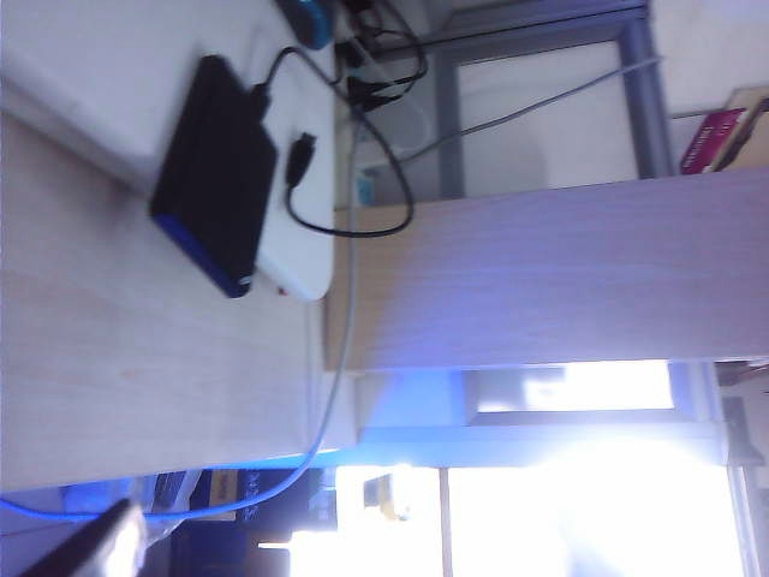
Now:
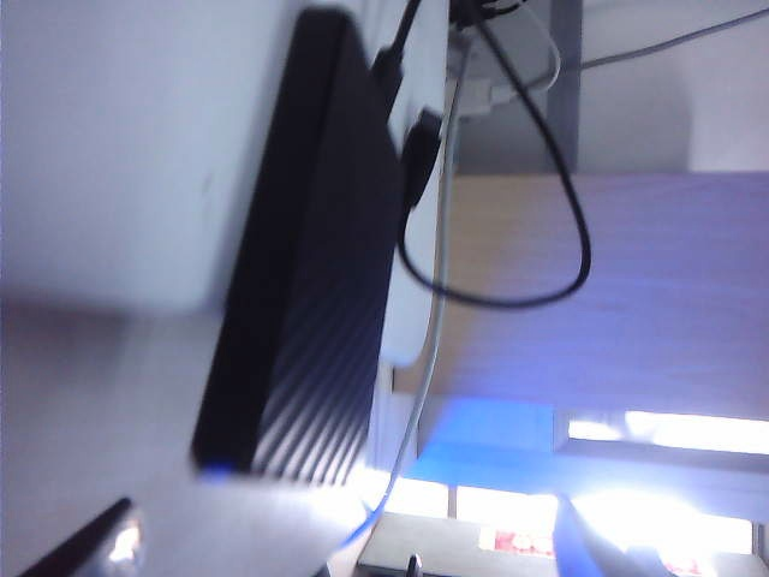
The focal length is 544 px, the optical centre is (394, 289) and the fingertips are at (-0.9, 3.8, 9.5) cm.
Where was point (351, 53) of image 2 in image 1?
[228, 76]
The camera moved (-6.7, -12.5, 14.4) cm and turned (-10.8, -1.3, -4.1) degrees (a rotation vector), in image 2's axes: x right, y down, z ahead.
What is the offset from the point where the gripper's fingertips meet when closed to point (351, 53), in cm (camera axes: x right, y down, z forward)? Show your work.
Match in image 1: (228, 76)
Lens distortion: small
Without the rotation = (228, 76) rotated by (10.8, 1.3, 4.1) degrees = (246, -64)
Disparity in y = -64 − 53 = -117 px
Pixels from centre = -64 − 289 = -353 px
Depth = (focal length × move down − pixels from centre × move ahead) ÷ disparity = (544 × (-12.5) − (-353) × 14.4) ÷ (-117) = (-6800 − (-5083.2)) ÷ (-117) = -1716.8 ÷ (-117) = 14.7 cm
Right of the camera = (x − centre x) × depth ÷ focal length = (351 − 394) × 14.7 ÷ 544 = -1.2 cm
Down from the camera = (y − centre y) × depth ÷ focal length = (53 − 289) × 14.7 ÷ 544 = -6.4 cm
From the fingertips = (right, down, depth) − fingertips = (-1.2, -6.4, 14.7) − (-0.9, 3.8, 9.5) = (-0.3, -10.2, 5.2) cm
Would closing now pinch that exact spot? no
